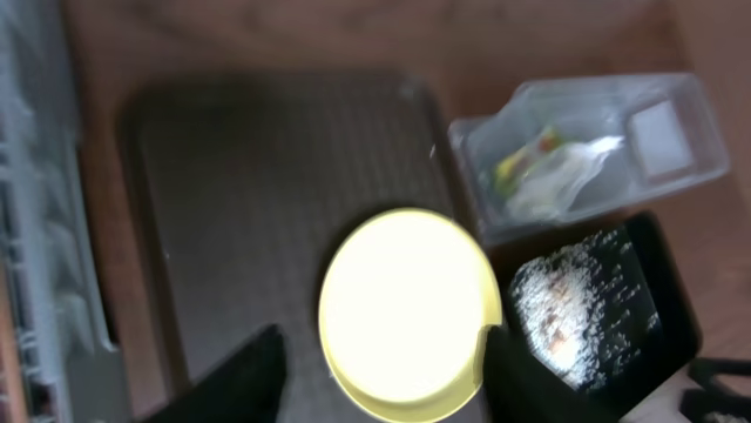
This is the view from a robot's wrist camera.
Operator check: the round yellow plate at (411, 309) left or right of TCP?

For the round yellow plate at (411, 309), it's right.

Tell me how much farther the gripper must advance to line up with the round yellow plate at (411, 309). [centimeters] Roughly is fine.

Estimated 21 cm.

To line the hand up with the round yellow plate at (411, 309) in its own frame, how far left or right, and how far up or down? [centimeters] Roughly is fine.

You'd move 3 cm to the right and 17 cm down.

